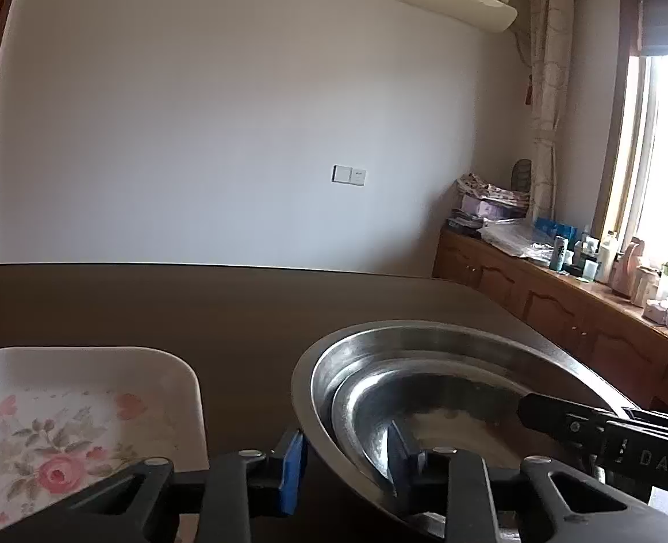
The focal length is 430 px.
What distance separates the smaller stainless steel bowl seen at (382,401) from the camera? 0.6 feet
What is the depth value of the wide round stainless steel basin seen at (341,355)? 0.6 feet
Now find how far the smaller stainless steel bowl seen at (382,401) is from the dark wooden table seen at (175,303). 0.8 feet
